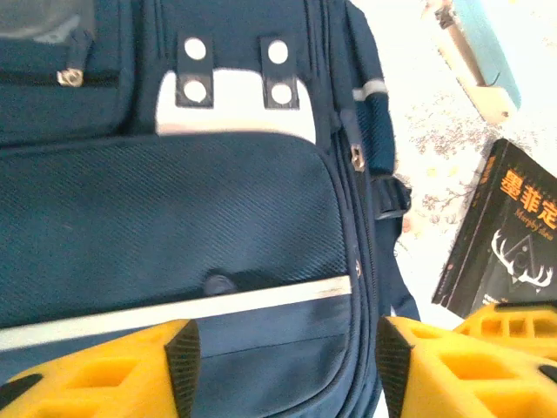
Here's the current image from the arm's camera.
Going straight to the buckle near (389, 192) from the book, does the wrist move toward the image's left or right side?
left
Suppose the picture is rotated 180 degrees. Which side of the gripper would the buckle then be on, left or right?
left
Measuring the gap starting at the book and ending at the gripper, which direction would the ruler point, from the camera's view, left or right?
left
